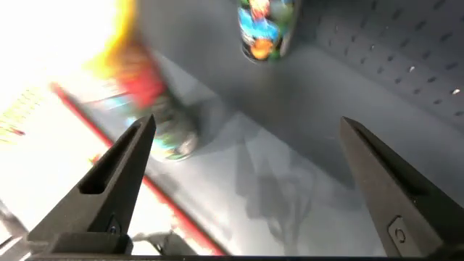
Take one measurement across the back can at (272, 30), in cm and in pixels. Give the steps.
Real size ~ 7.2 cm
Endpoints: (240, 30), (293, 30)
Size in the image = 293 - 240 = 53 px
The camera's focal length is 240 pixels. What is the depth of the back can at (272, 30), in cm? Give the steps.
Depth = focal length * real size / size in the image = 240 * 7.2 / 53 = 32.6 cm
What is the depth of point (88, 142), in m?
0.34
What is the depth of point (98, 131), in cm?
34.8
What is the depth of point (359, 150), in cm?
10.2
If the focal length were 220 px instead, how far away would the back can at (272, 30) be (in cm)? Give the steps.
Depth = focal length * real size / size in the image = 220 * 7.2 / 53 = 29.9 cm
